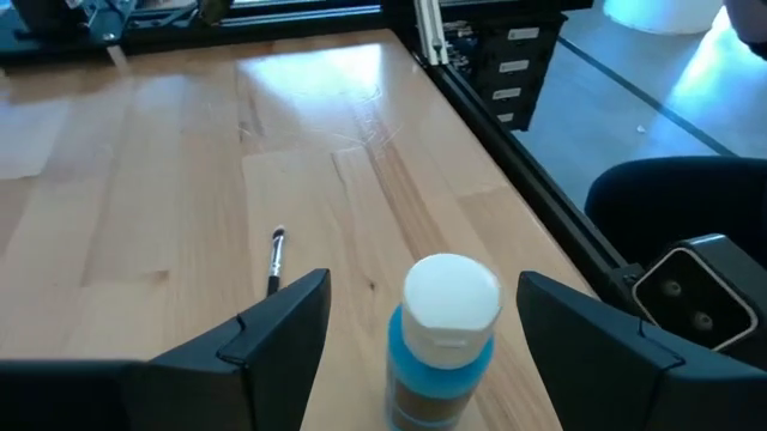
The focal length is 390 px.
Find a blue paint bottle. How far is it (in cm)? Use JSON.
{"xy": [446, 313], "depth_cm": 10.1}
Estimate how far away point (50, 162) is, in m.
0.289
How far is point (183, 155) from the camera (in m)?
0.298
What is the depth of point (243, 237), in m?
0.244
